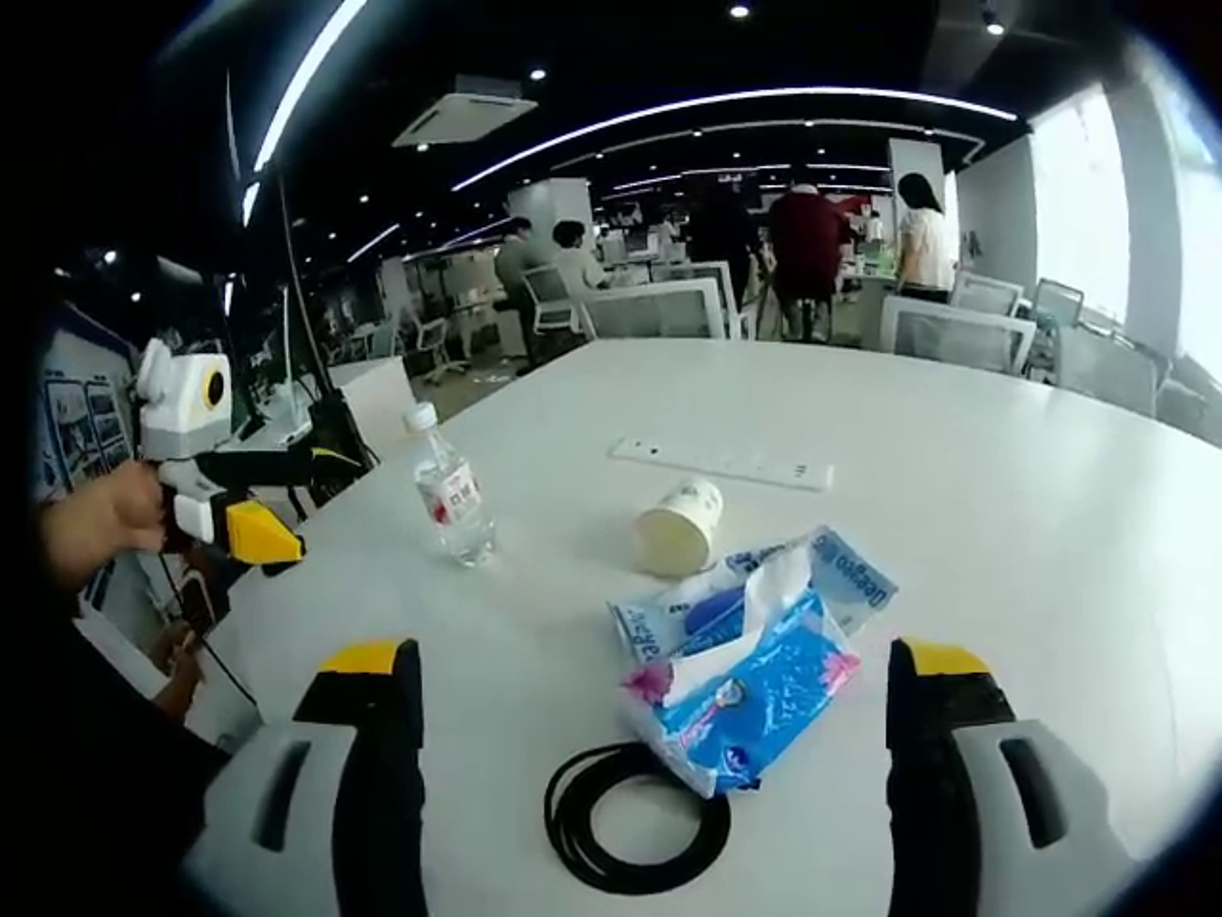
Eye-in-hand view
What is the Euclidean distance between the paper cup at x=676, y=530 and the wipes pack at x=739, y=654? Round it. 16cm
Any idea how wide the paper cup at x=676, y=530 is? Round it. 6cm
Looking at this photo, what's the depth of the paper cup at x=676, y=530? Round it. 34cm
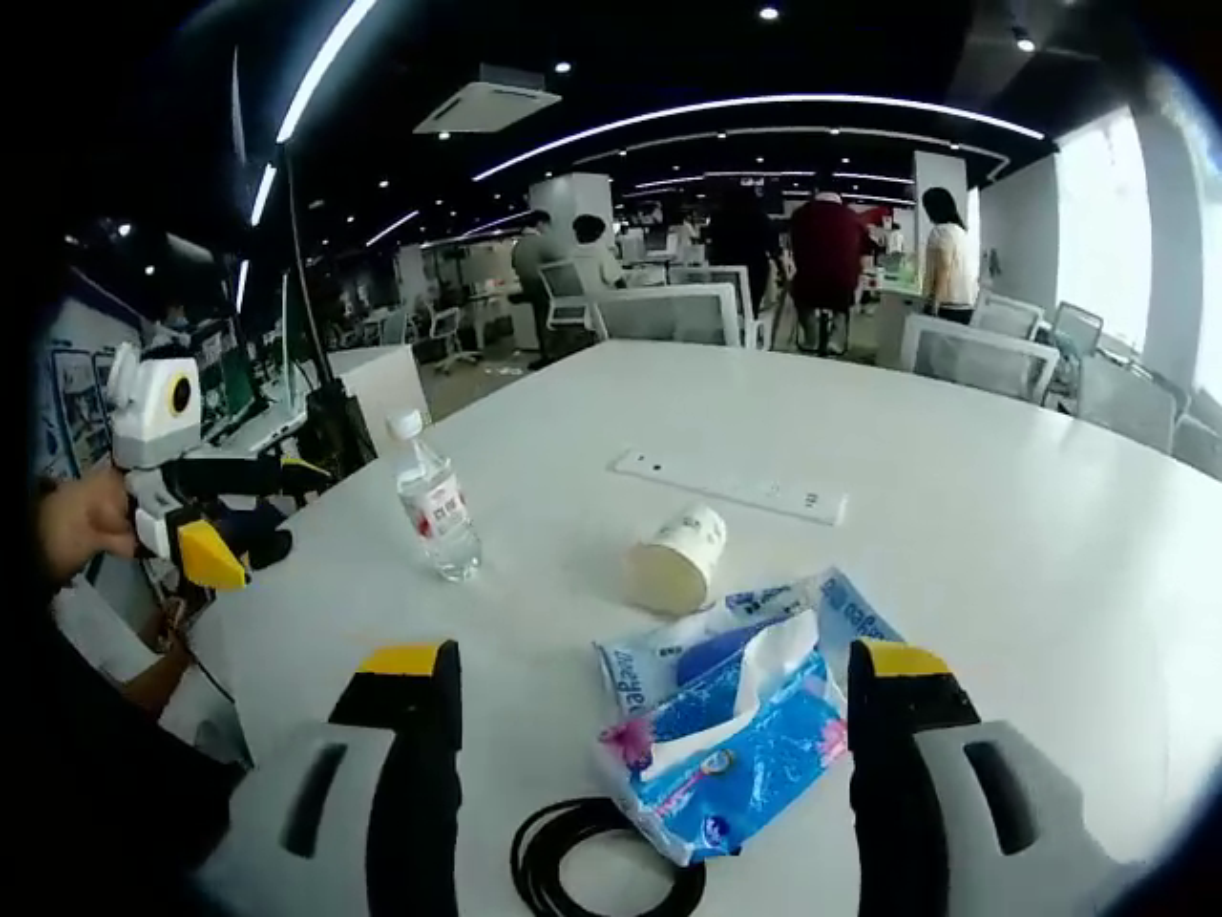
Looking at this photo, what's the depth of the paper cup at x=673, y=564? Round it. 31cm
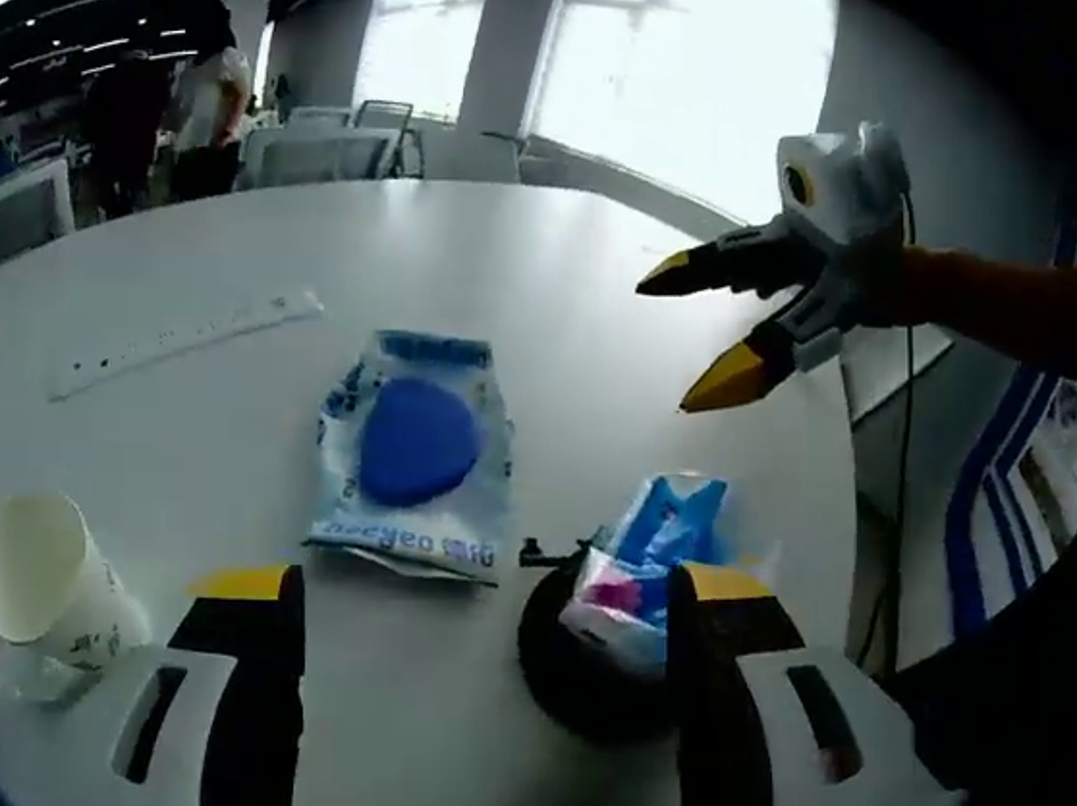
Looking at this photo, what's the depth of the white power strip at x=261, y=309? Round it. 37cm
